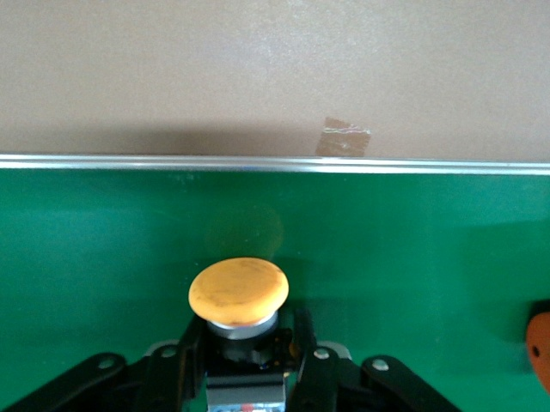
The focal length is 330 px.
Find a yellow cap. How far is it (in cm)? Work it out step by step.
Pixel: (237, 291)
Edge pixels: (188, 291), (288, 291)
Span in the image = 288 - 188 = 100 px
Physical span ≈ 4.0 cm
Depth = focal length * physical span / span in the image = 330 * 4.0 / 100 = 13.2 cm
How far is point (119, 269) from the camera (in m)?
0.15
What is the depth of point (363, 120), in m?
0.20
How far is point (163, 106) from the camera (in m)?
0.19
